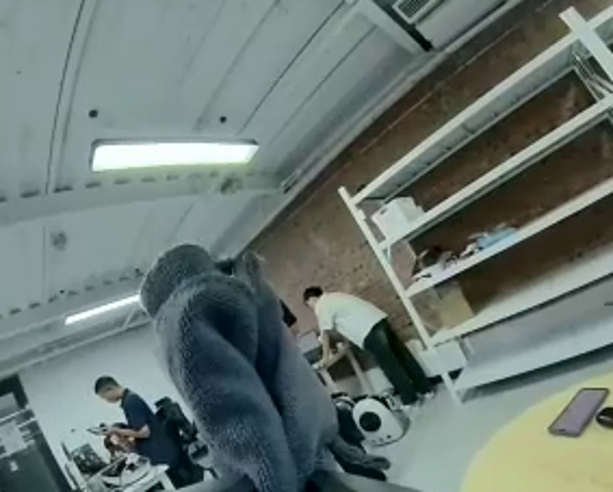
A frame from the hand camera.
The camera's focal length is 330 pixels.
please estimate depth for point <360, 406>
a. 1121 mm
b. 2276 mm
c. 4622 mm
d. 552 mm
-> b
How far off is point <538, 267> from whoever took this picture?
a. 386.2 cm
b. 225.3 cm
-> b
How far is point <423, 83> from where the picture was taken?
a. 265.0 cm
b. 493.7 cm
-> a
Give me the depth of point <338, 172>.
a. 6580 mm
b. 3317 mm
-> b
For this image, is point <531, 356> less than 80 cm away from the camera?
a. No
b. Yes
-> a
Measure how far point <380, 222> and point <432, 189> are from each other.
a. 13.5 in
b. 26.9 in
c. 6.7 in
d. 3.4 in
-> b
